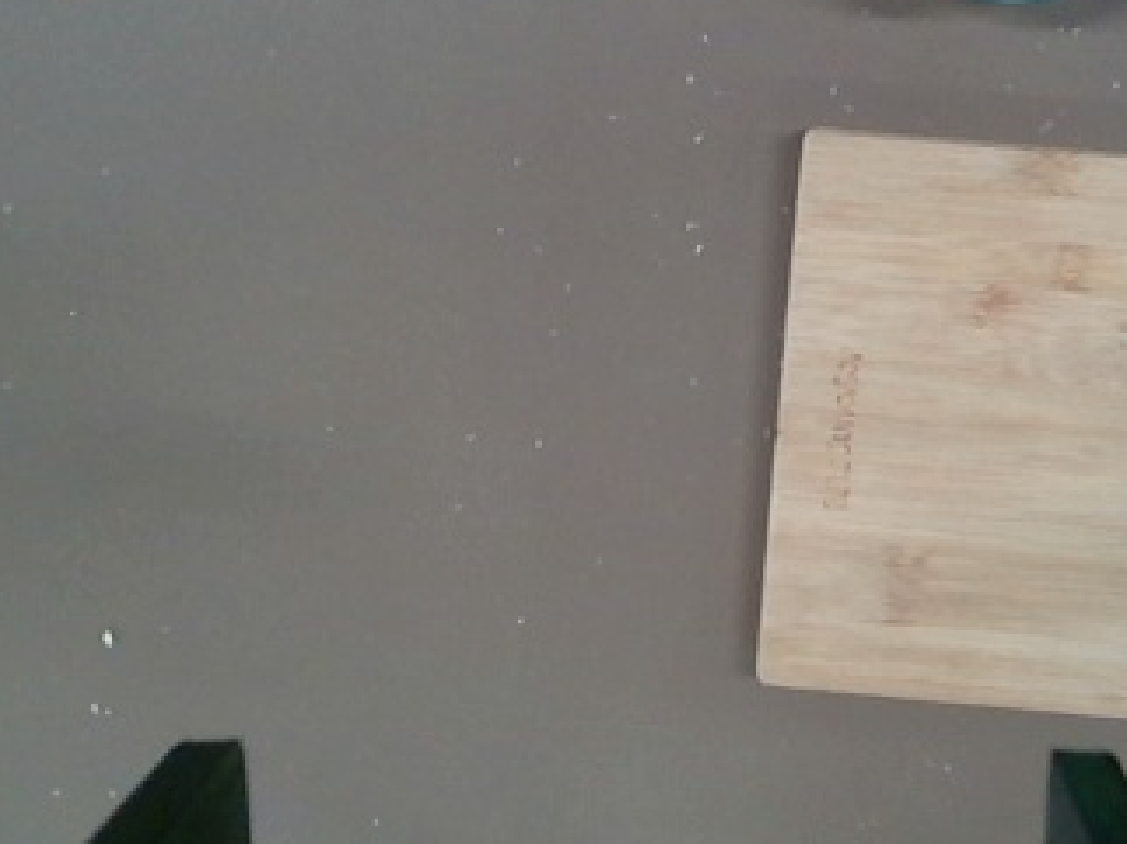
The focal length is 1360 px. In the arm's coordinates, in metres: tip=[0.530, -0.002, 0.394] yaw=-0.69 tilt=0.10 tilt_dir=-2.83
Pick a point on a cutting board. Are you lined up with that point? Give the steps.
Cutting board: at (1072, 390)
Going straight down, the gripper lands at: (765, 244)
Error right in the picture ≈ 0.122 m
Error up in the picture ≈ -0.057 m
Picture right, in the arm's axes = (cos(yaw), sin(yaw)) = (cos(-0.69), sin(-0.69)) = (0.771, -0.637)
Picture up, in the arm's axes = (-sin(yaw), cos(yaw)) = (0.637, 0.771)
Move = error right × picture right + error up × picture up = 0.122 × (0.771, -0.637) + (-0.057) × (0.637, 0.771) = (0.058, -0.122) m
Goal = tip + move = (0.530, -0.002) + (0.058, -0.122) = (0.588, -0.124) m
Length of the move = √(0.058² + (-0.122)²) = 0.135 m
Lined up (within 0.02 m)? 0.135 ≥ 0.02, so no
